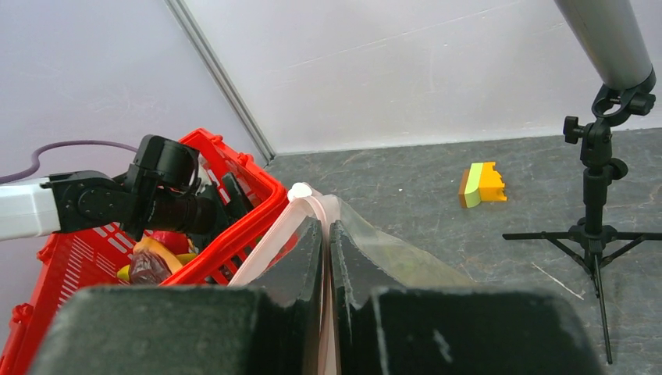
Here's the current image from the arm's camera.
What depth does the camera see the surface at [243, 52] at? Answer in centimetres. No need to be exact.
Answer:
about 87 centimetres
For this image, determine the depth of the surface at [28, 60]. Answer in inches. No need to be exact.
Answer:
about 25 inches
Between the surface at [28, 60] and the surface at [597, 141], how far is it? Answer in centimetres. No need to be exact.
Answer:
about 89 centimetres
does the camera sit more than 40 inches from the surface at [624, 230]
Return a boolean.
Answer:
false
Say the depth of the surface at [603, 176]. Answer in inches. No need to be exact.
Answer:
about 12 inches
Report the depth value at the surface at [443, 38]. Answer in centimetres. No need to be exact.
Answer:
about 61 centimetres
